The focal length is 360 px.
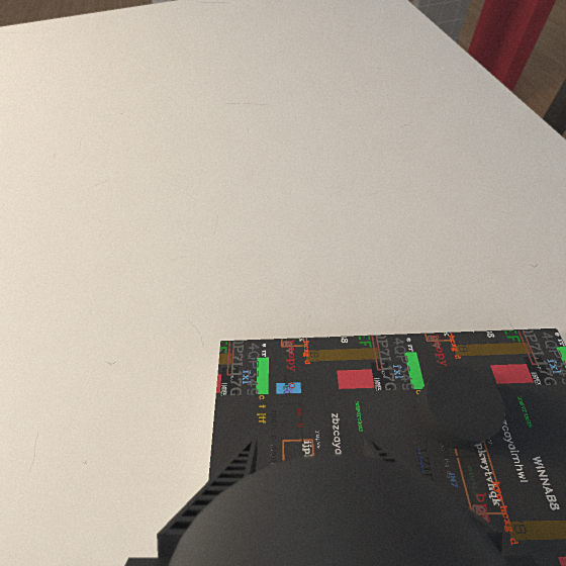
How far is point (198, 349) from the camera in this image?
0.249 meters

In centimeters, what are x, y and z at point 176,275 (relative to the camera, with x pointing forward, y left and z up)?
(28.6, 8.4, 0.6)

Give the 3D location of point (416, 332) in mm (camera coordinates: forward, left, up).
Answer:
(248, -92, -34)

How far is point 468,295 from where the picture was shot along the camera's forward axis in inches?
10.29

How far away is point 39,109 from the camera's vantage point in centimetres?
43.6

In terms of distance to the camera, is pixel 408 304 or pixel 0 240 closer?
pixel 408 304

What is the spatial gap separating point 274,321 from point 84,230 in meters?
0.194

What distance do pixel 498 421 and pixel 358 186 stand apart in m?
0.228

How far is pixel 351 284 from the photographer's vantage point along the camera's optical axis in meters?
0.272

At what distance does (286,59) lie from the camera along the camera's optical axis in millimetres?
473

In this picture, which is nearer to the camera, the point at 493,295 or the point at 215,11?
the point at 493,295

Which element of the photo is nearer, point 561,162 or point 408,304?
point 408,304

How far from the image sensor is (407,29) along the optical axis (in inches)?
19.76

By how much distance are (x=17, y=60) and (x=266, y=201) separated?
18.69 inches

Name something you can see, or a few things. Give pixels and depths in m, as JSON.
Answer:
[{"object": "book", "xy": [381, 404], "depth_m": 0.190}]

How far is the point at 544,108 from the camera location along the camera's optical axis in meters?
1.721

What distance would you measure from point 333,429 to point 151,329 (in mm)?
148

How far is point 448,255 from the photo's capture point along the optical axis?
28.2 cm
